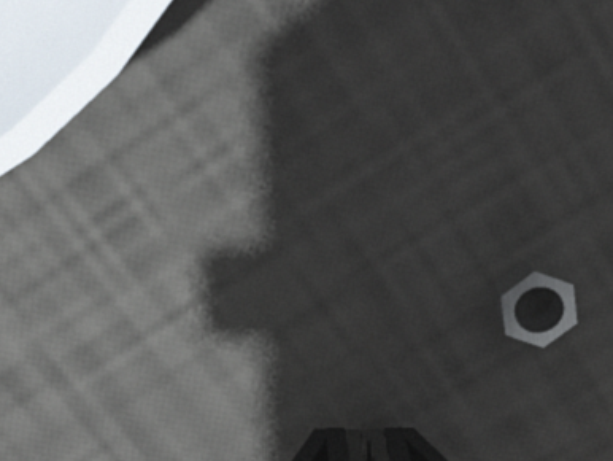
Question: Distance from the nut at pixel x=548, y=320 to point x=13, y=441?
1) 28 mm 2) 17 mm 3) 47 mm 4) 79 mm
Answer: 4) 79 mm

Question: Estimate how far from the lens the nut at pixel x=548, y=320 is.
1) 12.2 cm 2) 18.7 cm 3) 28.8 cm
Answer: 1) 12.2 cm

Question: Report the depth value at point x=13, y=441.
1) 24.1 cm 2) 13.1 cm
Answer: 2) 13.1 cm

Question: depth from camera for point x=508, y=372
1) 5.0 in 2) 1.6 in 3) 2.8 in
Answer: 1) 5.0 in

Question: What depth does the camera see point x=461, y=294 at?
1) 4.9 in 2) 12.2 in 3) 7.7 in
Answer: 1) 4.9 in

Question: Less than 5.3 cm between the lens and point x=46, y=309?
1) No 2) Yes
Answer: 1) No

